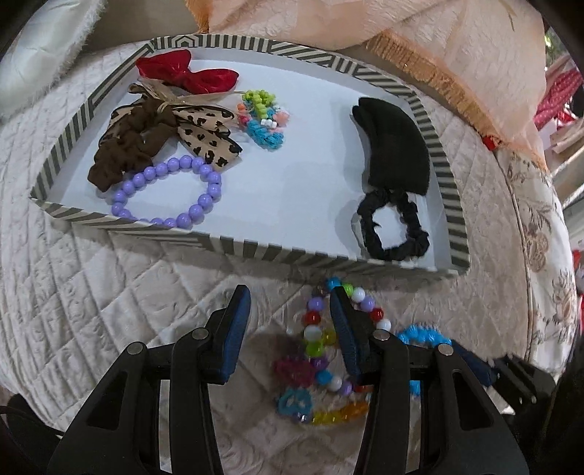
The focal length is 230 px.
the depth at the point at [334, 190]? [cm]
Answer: 16.2
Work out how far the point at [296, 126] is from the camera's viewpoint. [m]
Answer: 0.176
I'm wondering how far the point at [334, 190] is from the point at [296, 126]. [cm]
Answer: 6.8
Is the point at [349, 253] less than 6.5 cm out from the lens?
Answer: nope
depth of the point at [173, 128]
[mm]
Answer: 132
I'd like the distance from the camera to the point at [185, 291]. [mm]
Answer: 119
